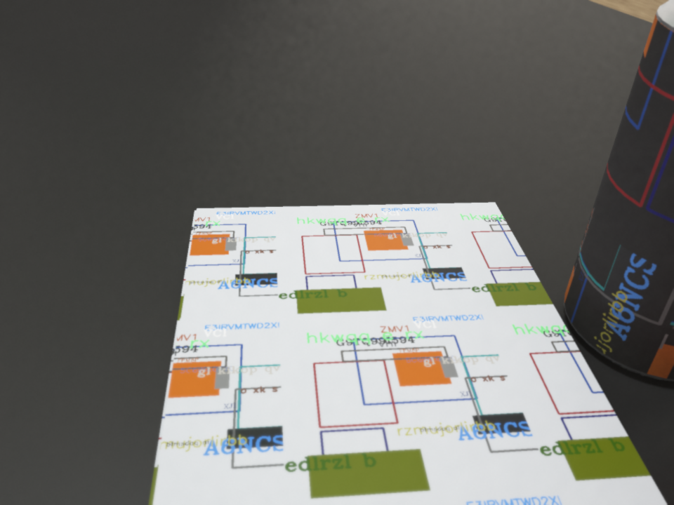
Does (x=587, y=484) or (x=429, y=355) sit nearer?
(x=587, y=484)

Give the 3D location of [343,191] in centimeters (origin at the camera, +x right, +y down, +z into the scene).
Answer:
(0.3, -3.2, 33.0)

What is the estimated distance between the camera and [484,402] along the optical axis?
19.3 centimetres

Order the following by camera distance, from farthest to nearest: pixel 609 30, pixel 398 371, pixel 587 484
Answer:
1. pixel 609 30
2. pixel 398 371
3. pixel 587 484

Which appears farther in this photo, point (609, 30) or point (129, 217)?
point (609, 30)

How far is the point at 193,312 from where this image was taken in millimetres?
221

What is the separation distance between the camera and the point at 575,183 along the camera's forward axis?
13.64 inches

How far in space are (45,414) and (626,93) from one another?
43.0 centimetres

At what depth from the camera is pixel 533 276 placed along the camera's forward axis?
0.803 ft

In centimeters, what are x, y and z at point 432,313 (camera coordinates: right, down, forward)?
(3.4, 2.2, 22.5)

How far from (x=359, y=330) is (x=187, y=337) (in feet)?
0.191

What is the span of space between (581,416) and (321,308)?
9.1cm

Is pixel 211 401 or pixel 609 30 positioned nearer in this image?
pixel 211 401

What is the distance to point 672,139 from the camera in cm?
18.6

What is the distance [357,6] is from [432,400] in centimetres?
51.3

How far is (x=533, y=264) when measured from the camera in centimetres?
28.4

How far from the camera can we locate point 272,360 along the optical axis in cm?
20.4

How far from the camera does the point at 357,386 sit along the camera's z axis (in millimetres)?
196

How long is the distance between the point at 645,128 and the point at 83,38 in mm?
458

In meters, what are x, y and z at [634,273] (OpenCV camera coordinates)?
(0.099, 0.007, 0.211)

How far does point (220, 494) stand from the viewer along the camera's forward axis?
0.164 m

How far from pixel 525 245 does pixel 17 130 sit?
29.6cm

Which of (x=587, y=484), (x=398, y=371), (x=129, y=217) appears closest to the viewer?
(x=587, y=484)
